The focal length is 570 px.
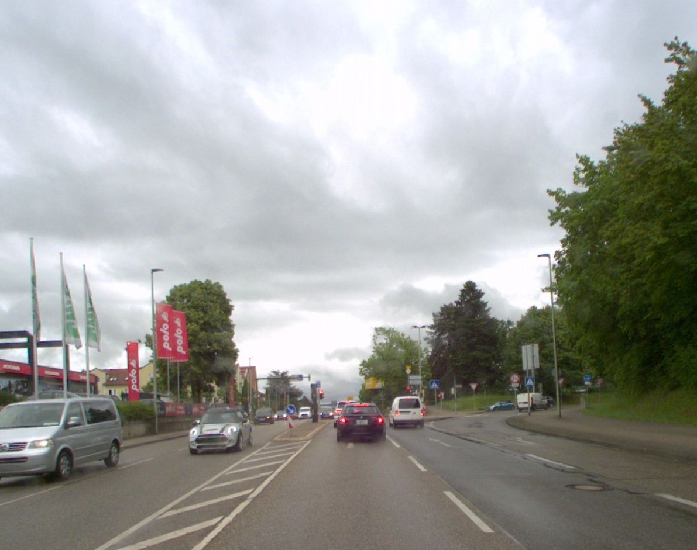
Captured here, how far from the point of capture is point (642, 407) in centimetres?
3243

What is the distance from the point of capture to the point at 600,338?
122 feet

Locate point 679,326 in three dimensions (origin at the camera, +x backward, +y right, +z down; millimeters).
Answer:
(-30318, 17548, 2798)

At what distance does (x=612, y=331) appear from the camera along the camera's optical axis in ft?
120

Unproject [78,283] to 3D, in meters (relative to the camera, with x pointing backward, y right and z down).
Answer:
(-29.08, -13.62, 0.56)

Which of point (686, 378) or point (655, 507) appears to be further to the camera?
point (686, 378)

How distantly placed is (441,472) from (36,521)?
24.3 feet

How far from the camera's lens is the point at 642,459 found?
42.0 feet

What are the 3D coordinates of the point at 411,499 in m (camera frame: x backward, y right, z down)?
(-8.23, 0.96, 3.39)

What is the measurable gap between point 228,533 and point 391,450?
11.2 metres

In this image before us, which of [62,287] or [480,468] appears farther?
[62,287]

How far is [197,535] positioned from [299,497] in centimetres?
281

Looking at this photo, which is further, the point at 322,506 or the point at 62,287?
the point at 62,287

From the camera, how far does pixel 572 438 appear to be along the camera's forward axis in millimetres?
19723

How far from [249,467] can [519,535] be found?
8502 mm

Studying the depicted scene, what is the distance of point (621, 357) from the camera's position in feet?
126

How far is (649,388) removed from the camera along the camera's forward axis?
115 feet

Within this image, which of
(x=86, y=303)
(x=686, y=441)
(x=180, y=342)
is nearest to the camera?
(x=686, y=441)

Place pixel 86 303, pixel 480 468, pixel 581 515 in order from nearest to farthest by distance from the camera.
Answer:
pixel 581 515
pixel 480 468
pixel 86 303

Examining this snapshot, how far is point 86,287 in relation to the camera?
97.7 ft

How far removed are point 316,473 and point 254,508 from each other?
3.88 m

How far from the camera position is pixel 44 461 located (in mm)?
12328

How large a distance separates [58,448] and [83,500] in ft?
12.0
